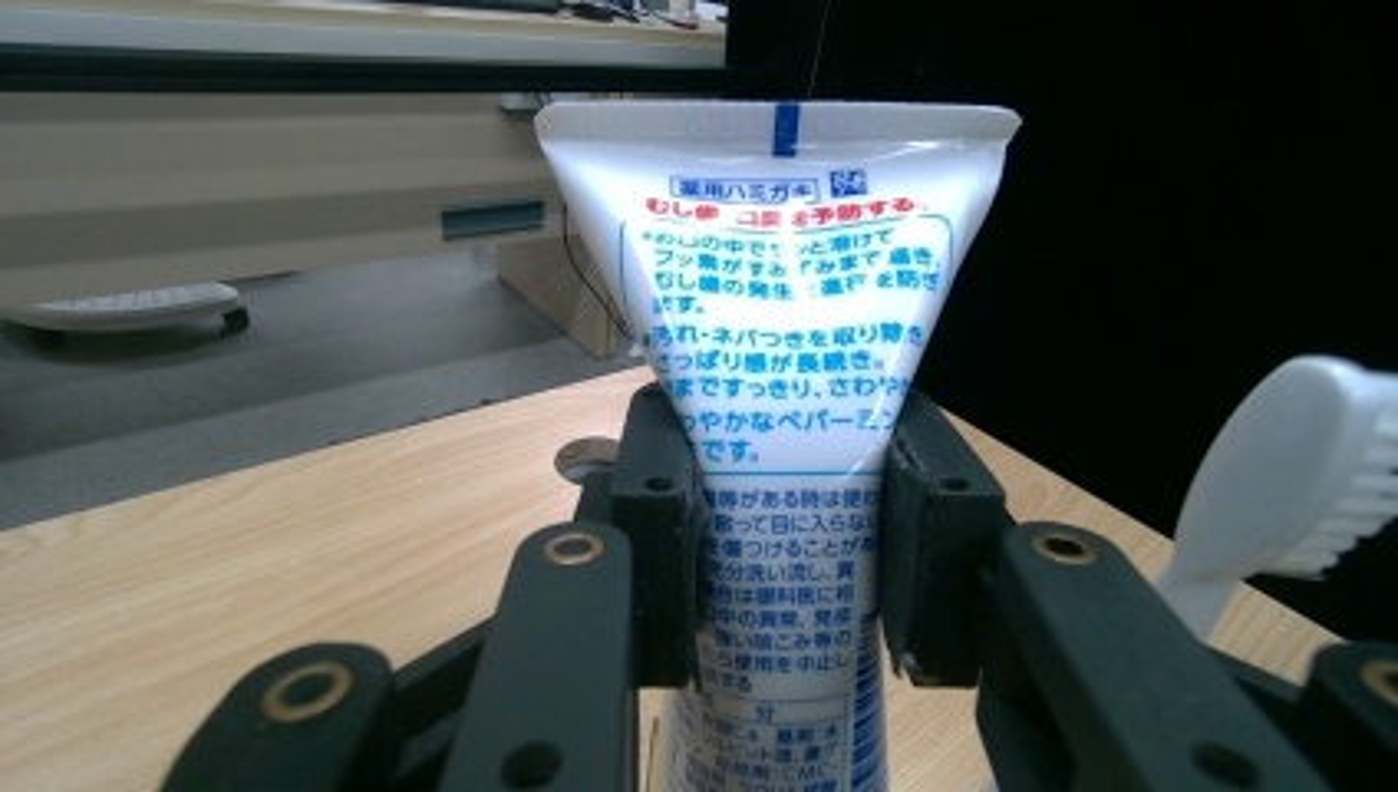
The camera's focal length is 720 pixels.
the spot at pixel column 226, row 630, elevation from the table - 0.0cm
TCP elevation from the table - 18.8cm
